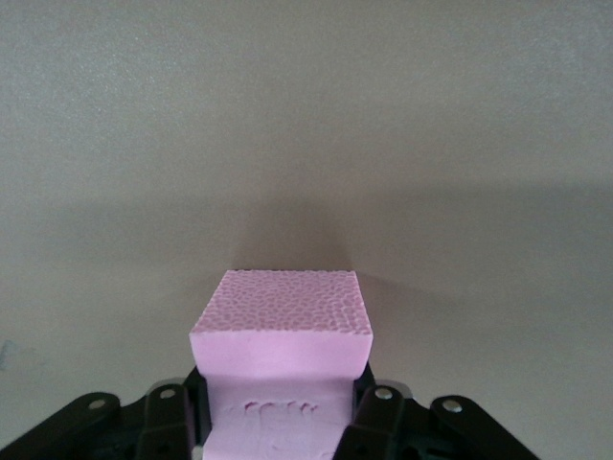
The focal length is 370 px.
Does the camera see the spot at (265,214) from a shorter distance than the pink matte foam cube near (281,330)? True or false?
false
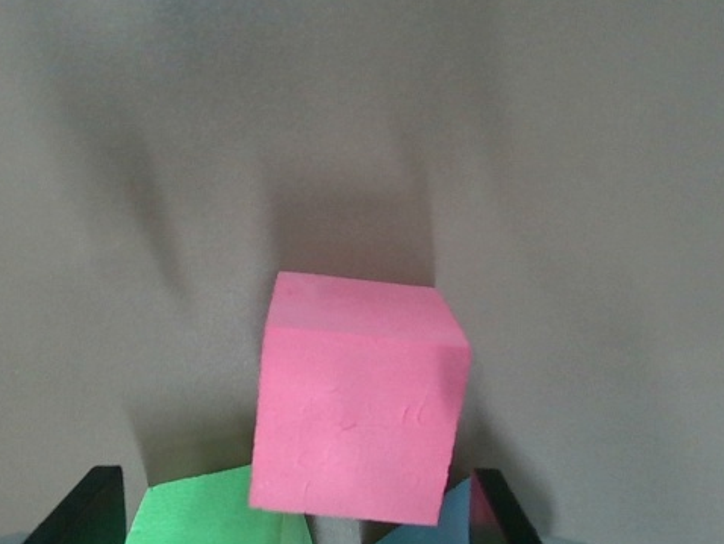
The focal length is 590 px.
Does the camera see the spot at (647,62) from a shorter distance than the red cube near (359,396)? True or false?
false
